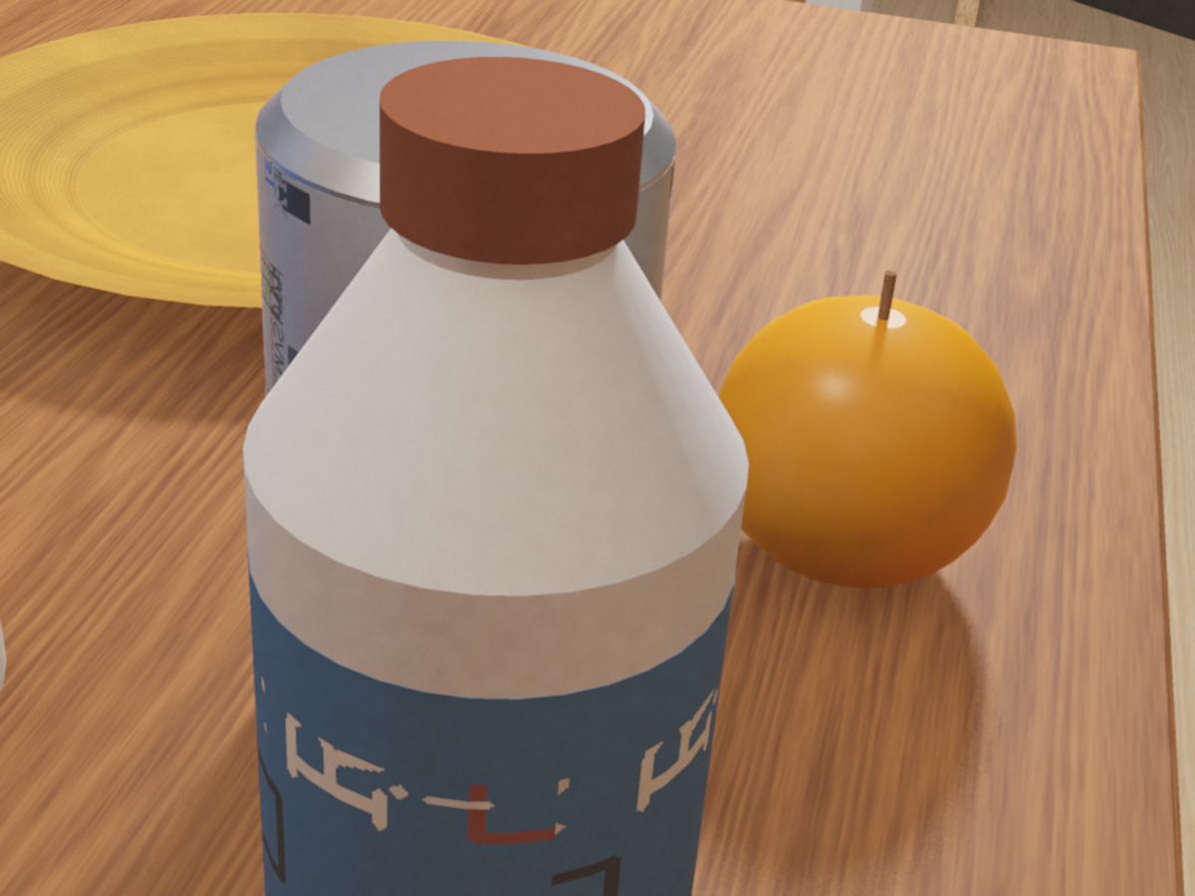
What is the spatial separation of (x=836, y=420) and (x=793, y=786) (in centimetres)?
7.2

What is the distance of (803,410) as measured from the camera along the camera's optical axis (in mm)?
341

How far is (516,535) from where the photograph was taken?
190 mm

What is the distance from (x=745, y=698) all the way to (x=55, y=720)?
0.13 metres

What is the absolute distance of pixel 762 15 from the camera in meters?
0.71

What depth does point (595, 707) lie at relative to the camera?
0.20 metres

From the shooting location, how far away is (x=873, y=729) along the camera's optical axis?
13.14 inches

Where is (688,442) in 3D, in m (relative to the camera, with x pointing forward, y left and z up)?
(0.203, -0.011, 0.001)

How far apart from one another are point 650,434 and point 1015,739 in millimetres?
167

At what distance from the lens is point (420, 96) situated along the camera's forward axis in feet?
0.63

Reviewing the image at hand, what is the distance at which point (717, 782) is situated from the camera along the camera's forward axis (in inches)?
12.53

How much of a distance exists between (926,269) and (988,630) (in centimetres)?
17.7

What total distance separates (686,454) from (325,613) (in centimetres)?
4.6

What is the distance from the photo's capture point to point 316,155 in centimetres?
24.9

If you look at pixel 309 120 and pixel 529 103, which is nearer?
pixel 529 103

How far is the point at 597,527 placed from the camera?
0.19 m

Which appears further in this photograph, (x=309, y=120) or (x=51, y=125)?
(x=51, y=125)

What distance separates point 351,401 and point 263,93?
1.359 feet

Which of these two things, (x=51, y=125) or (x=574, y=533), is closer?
(x=574, y=533)

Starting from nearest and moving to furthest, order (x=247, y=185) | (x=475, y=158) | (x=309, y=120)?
(x=475, y=158)
(x=309, y=120)
(x=247, y=185)

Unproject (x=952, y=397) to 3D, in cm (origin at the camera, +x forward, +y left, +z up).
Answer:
(34.1, -7.1, 1.0)

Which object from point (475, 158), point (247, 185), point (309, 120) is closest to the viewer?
point (475, 158)

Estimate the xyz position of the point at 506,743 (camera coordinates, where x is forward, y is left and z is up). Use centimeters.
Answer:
(20.2, 1.1, -3.5)
